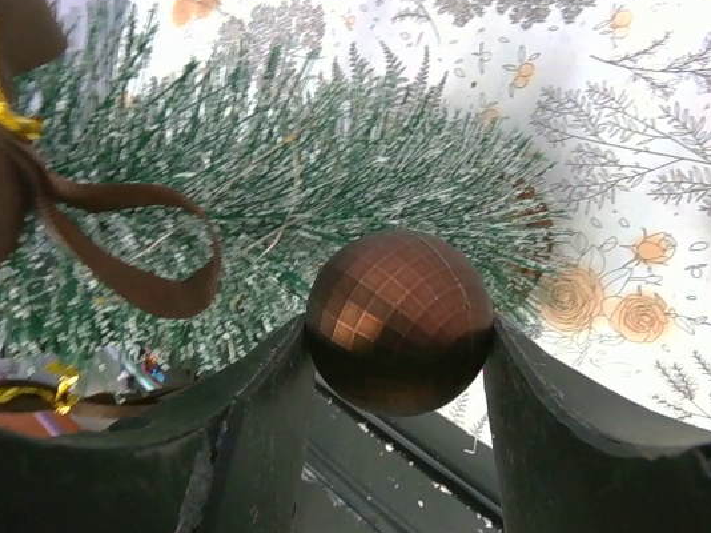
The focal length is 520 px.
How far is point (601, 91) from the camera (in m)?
0.30
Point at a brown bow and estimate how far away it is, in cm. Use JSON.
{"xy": [11, 164], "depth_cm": 9.1}
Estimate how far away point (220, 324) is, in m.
0.18
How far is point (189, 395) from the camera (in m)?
0.09
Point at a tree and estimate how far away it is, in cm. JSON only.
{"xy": [277, 179], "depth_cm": 17.5}
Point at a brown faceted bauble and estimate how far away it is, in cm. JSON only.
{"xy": [397, 321], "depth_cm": 11.9}
